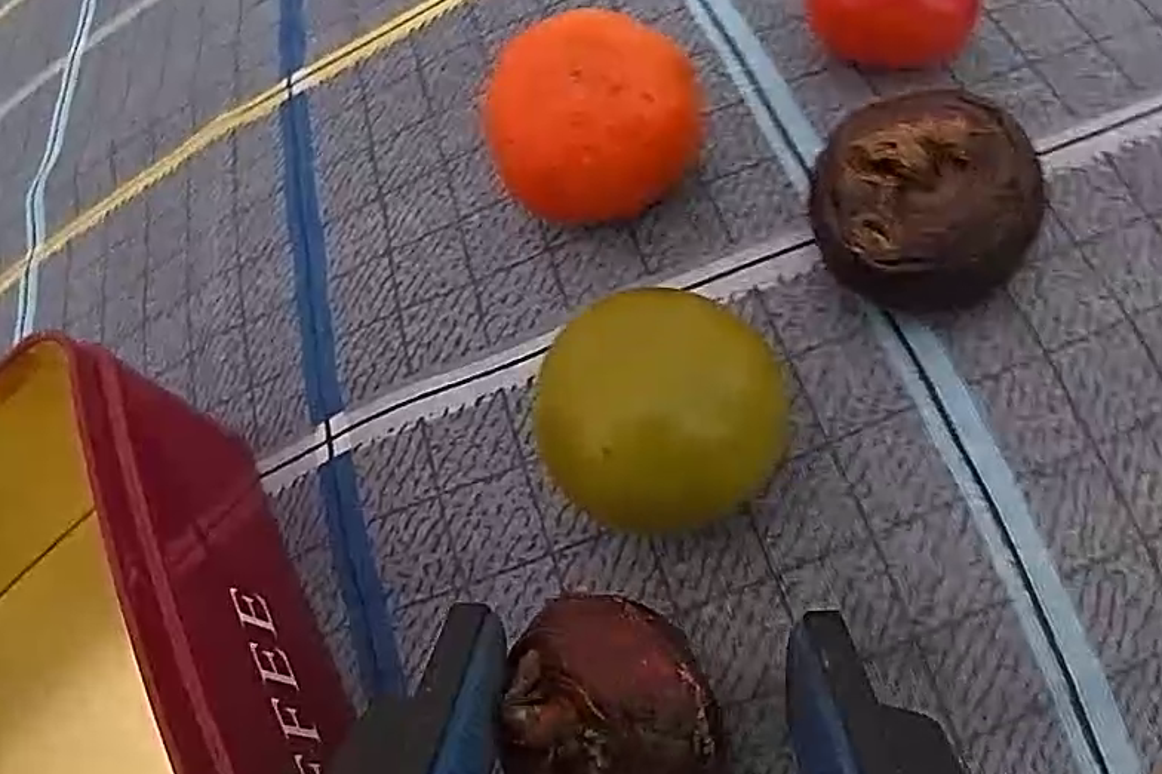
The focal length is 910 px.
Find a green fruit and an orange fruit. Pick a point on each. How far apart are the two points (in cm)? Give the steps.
Green fruit: at (657, 386), depth ≈ 12.1 cm
Orange fruit: at (592, 104), depth ≈ 14.9 cm
Difference across the image ≈ 4.9 cm
Depth difference = 14.9 - 12.1 = 2.8 cm
Distance = sqrt(difference across the image^2 + depth difference^2) = sqrt(4.9^2 + 2.8^2) = 5.6 cm
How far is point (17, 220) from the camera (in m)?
0.247
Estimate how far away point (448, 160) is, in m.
0.193
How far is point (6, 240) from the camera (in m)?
0.243
